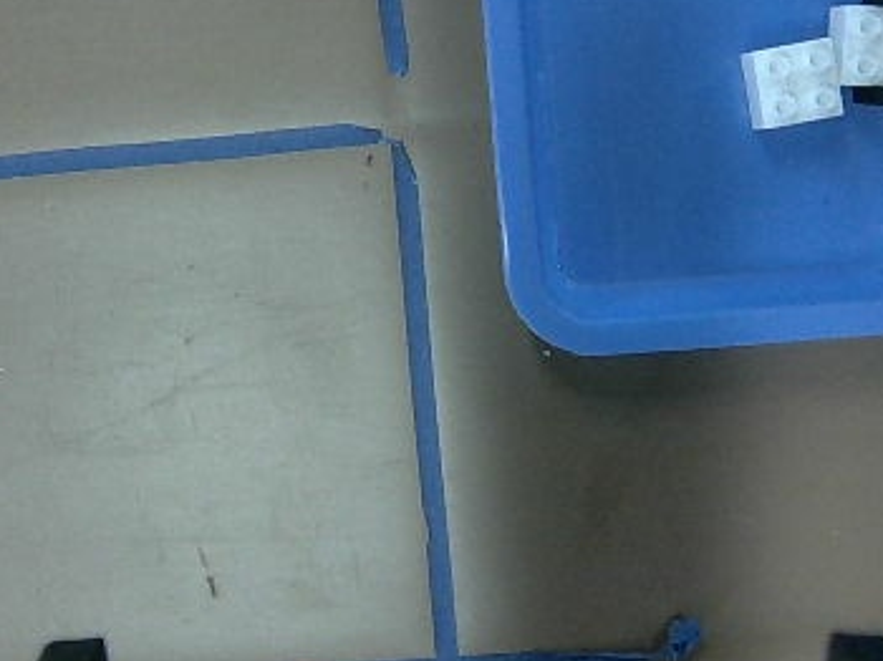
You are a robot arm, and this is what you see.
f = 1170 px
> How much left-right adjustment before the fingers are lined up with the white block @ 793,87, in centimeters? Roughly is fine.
right: 15 centimeters
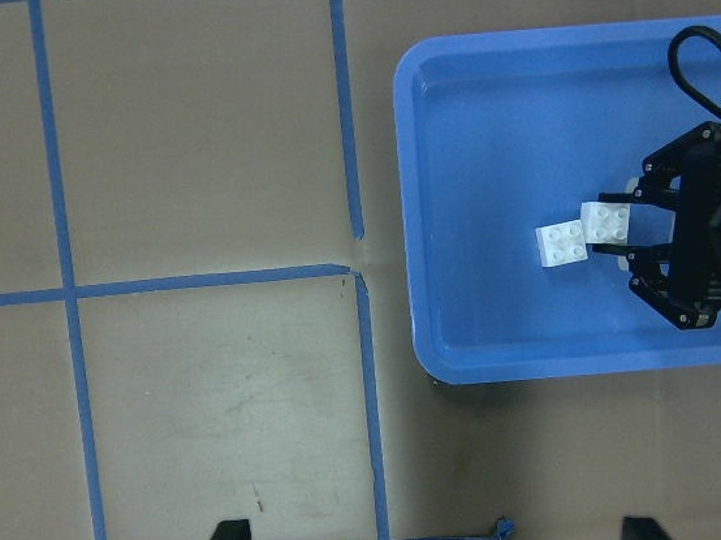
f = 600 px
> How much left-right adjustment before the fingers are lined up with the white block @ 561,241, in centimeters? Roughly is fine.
right: 12 centimeters
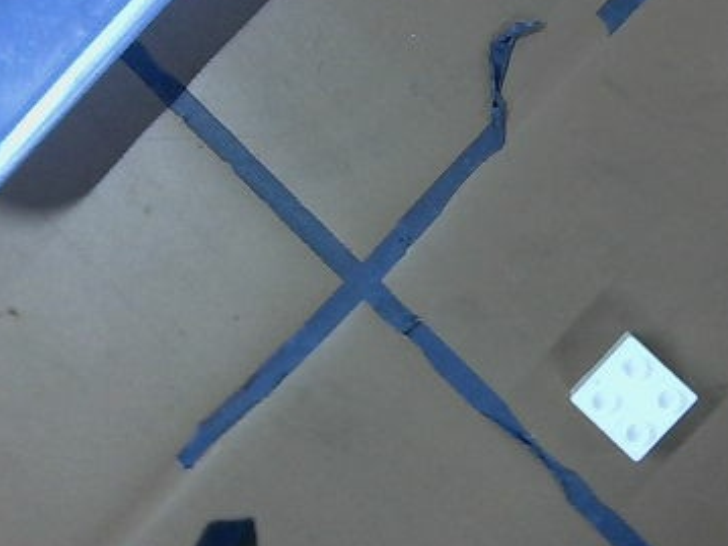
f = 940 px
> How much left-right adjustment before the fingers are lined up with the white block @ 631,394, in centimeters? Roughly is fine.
right: 4 centimeters
